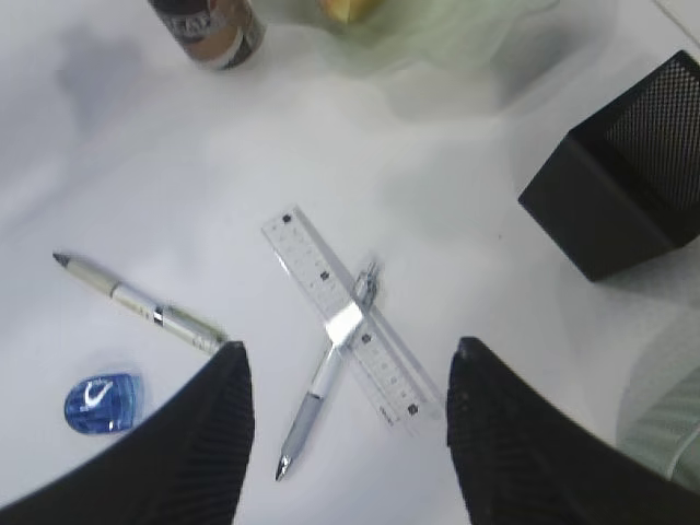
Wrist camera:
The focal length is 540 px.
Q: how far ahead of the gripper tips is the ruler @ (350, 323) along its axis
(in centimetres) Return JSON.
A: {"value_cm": 18.9}
